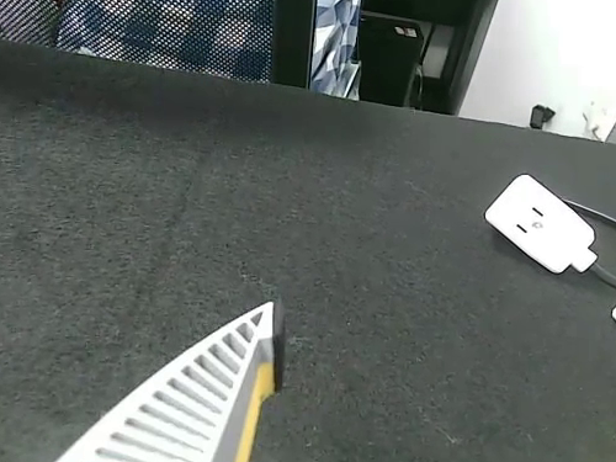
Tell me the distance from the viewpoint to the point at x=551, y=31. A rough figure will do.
Approx. 134 cm.
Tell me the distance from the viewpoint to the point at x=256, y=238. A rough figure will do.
Approx. 27 cm.
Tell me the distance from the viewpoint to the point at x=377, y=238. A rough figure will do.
Approx. 29 cm.
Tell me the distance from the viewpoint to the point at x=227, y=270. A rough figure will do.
Approx. 26 cm.
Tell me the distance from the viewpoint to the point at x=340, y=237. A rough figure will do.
Approx. 28 cm.
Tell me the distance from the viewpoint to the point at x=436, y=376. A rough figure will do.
Approx. 23 cm.
